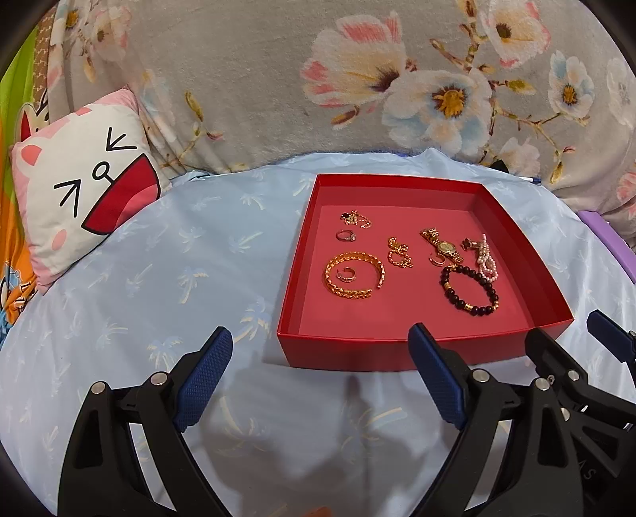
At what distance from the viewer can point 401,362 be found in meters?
0.15

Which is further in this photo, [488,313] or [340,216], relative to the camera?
[340,216]

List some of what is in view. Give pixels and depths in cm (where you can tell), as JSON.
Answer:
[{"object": "cartoon-face pillow", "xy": [80, 199]}, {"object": "pale blue sheet", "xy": [159, 259], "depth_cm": 27.8}]

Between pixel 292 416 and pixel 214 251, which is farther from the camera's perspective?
pixel 214 251

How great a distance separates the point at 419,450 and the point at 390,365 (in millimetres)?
67

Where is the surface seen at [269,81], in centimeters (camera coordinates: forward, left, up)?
(33.6, 8.4, 30.5)

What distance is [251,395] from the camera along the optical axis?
0.15 meters

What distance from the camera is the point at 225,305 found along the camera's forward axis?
0.715ft

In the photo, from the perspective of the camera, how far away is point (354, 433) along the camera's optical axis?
128 mm

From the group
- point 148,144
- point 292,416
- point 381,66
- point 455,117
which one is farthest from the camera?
point 148,144

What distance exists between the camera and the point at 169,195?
0.37m

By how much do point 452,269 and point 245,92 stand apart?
1.403 ft

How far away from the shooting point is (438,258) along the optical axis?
0.25 meters

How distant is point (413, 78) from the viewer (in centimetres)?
30.6

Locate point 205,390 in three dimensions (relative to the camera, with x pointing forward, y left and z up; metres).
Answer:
(0.075, 0.042, -0.050)

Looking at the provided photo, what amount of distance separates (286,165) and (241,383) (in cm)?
39.3

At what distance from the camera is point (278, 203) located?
0.34 metres
